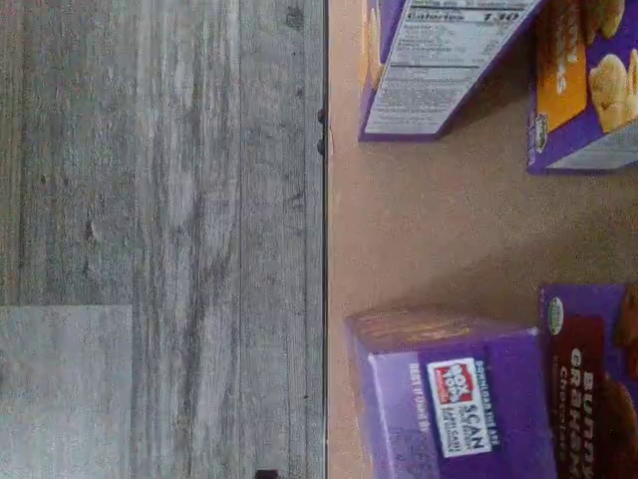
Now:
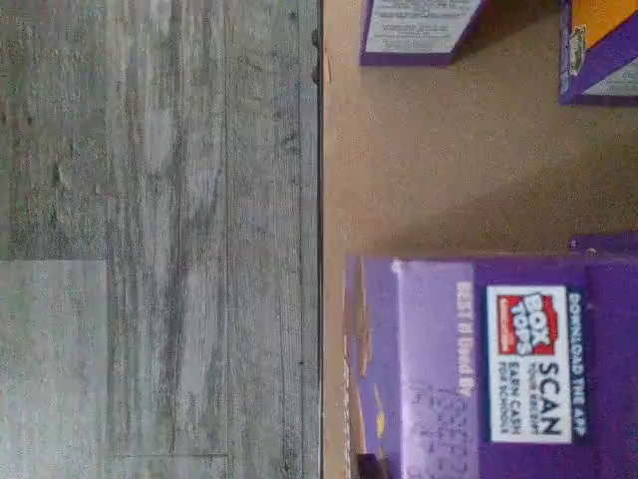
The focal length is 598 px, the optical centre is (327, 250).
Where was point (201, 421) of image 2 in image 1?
[215, 450]
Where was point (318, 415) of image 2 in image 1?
[322, 444]
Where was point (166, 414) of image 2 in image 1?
[184, 443]
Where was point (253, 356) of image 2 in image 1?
[262, 391]
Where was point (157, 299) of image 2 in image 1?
[176, 340]
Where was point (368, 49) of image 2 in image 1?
[367, 130]
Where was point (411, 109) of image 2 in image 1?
[403, 177]
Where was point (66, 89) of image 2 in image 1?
[99, 154]
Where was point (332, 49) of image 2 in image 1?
[336, 127]
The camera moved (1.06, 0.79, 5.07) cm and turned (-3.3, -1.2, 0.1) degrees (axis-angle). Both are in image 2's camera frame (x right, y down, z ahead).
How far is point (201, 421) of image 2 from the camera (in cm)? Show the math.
Same point in image 1: (215, 450)
Lens distortion: small
Corrected for the turn = (215, 450) rotated by (3.3, 1.2, -0.1) degrees = (230, 412)
Shift in x = 230 - 201 = 29 px
Pixels from centre = 230 - 327 = -97 px
Depth = (focal length · move right - pixels from centre · move ahead) / shift = (598 · 1.06 - (-97) · 5.07) / 29 = (633.88 - (-491.79)) / 29 = 1125.67 / 29 = 38.8 cm
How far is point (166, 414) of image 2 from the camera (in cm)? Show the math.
Same point in image 1: (184, 443)
Lens distortion: small
Corrected for the turn = (184, 443) rotated by (3.3, 1.2, -0.1) degrees = (200, 405)
Shift in x = 200 - 166 = 34 px
Pixels from centre = 200 - 327 = -127 px
Depth = (focal length · move right - pixels from centre · move ahead) / shift = (598 · 1.06 - (-127) · 5.07) / 34 = (633.88 - (-643.89)) / 34 = 1277.77 / 34 = 37.6 cm
